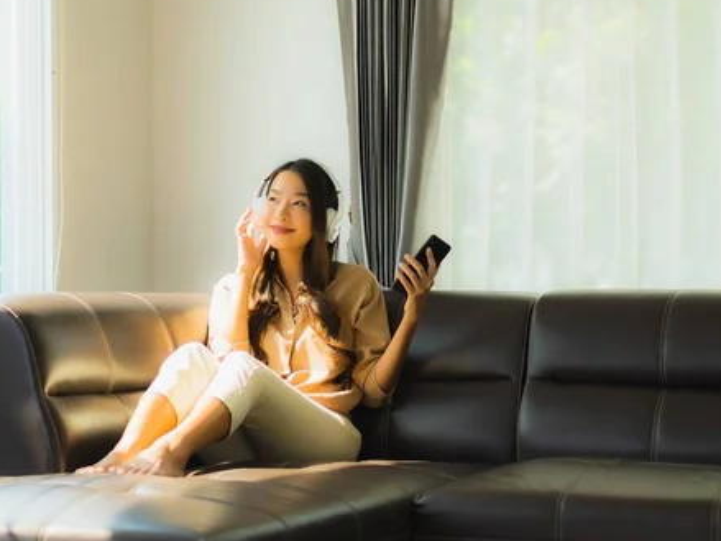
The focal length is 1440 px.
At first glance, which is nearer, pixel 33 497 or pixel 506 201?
pixel 33 497

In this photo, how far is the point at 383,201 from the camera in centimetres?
451

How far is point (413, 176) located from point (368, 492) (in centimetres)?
165

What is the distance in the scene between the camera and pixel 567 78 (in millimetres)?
4327

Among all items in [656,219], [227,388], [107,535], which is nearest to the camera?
[107,535]

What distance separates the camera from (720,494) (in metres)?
2.91

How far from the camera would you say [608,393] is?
11.8 feet

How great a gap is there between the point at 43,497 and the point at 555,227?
2143mm

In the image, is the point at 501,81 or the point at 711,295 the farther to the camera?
the point at 501,81

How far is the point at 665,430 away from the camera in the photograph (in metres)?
3.50

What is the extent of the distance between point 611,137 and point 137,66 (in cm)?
168

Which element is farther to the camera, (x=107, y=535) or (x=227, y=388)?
(x=227, y=388)

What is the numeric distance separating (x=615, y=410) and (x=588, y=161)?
100 centimetres

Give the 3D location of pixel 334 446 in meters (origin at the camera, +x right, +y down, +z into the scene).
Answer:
(-0.06, 0.43, 3.55)

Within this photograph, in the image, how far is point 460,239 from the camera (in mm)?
4492

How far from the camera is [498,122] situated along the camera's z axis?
14.6 feet

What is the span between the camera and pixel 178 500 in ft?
8.56

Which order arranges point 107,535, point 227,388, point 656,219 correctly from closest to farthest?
point 107,535 → point 227,388 → point 656,219

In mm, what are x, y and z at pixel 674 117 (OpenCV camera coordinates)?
(911, -443, 4187)

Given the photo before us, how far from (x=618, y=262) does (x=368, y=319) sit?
89 centimetres

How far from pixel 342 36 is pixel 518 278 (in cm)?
96

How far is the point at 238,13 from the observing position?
4918 millimetres

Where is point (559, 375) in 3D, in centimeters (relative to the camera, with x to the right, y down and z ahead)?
(51, 27, 370)
